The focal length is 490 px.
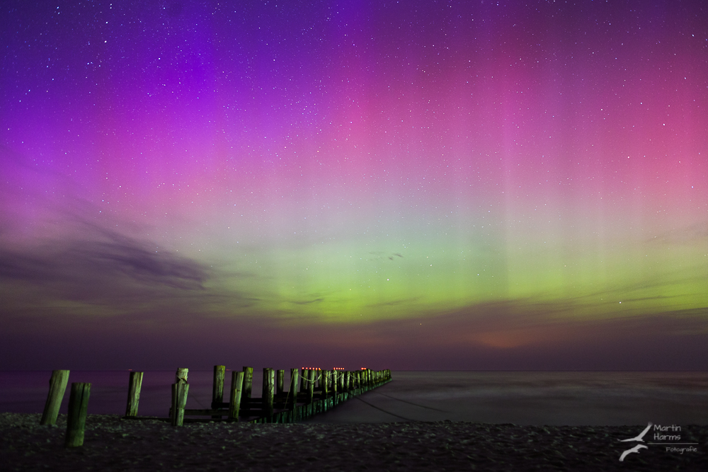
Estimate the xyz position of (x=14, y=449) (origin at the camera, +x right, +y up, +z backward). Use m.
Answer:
(-6.53, -4.10, -9.34)

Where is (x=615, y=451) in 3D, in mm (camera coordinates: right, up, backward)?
(5515, -4552, -10234)

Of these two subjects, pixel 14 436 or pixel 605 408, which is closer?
pixel 14 436

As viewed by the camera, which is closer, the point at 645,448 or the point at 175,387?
the point at 645,448

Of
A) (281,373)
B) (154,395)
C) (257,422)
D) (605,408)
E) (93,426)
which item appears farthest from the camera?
(154,395)

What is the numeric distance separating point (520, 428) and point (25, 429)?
40.9 feet

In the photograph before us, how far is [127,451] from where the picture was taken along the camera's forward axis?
31.5 feet

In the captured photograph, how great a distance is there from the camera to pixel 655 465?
9281mm

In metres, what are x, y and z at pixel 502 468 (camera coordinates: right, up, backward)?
(2.69, -4.22, -8.80)

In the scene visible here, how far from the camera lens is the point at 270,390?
1691 cm

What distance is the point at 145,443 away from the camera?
34.2ft

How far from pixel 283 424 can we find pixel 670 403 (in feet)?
124

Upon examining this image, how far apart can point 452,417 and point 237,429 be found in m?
17.7

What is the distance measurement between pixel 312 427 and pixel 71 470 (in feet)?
21.4

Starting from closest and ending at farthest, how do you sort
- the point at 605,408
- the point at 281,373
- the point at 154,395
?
the point at 281,373 < the point at 605,408 < the point at 154,395

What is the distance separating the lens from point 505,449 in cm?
1037

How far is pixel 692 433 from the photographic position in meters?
12.5

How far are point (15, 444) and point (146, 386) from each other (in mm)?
62763

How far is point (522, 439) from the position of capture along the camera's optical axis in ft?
38.2

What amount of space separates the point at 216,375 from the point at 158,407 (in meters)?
22.4

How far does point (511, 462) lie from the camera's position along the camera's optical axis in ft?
30.5

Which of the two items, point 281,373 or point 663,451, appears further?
point 281,373

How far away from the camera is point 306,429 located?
12.8 m
